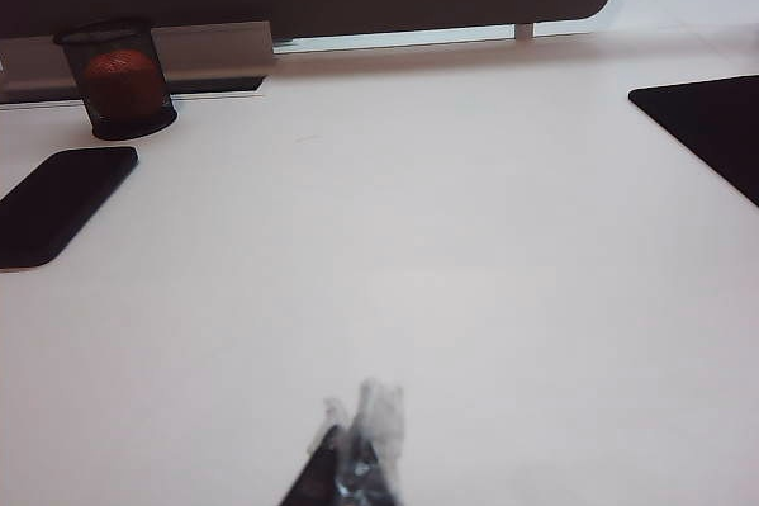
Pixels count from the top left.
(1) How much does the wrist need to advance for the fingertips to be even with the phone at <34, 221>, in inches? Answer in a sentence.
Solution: The remaining forward travel before the fingers are even with the phone at <34, 221> is 11.6 in.
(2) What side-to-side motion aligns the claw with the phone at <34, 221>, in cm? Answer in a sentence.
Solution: Laterally, the phone at <34, 221> lies away from the gripper tips by 26.9 cm to the left.
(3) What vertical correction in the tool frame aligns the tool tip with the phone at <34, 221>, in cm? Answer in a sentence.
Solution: In the end effector's frame, the vertical correction needed to align with the phone at <34, 221> is 14.8 cm down.
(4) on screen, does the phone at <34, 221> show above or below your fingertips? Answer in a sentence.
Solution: The phone at <34, 221> appears above the fingertips in the picture.
